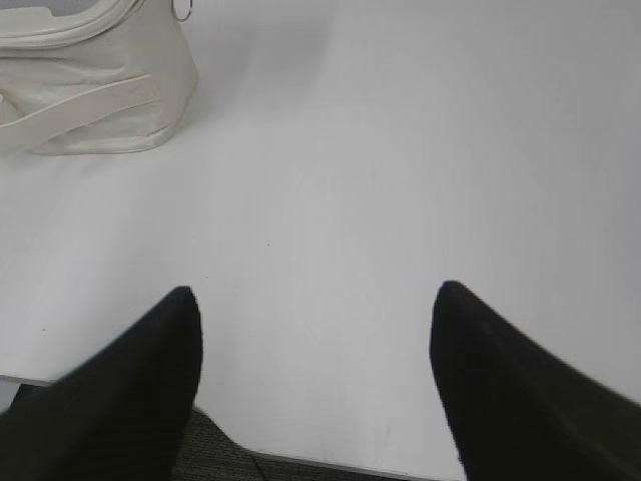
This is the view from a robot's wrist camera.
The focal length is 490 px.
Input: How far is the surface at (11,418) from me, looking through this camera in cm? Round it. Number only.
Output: 7
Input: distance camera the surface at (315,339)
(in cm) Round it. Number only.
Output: 33
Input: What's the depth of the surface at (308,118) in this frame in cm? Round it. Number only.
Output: 46
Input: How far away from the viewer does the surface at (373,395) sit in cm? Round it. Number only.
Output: 30
